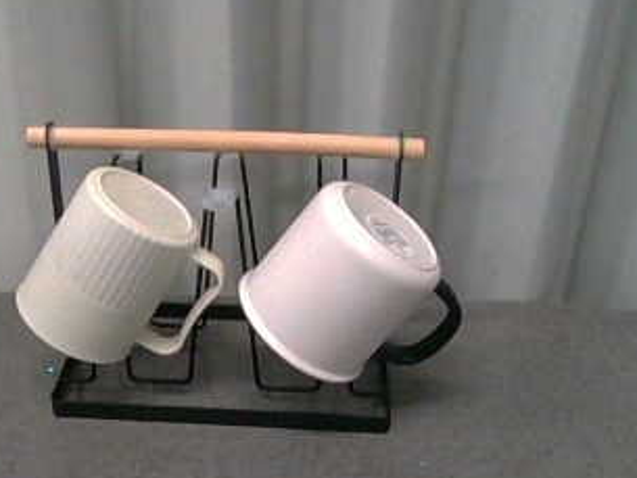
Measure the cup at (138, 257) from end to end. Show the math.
Physical span ≈ 11.3 cm
Edges: (77, 357), (174, 199)
Span in the image = √((174 − 77)² + (357 − 199)²) = 185 px
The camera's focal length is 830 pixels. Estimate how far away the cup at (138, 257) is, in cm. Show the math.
Distance = focal length × physical span / span in the image = 830 × 11.3 / 185 = 50.7 cm
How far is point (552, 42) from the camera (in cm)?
59.3
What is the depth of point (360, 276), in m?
0.452
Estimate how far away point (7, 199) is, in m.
0.656
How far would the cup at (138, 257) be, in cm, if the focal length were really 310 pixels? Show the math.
Distance = focal length × physical span / span in the image = 310 × 11.3 / 185 = 18.9 cm
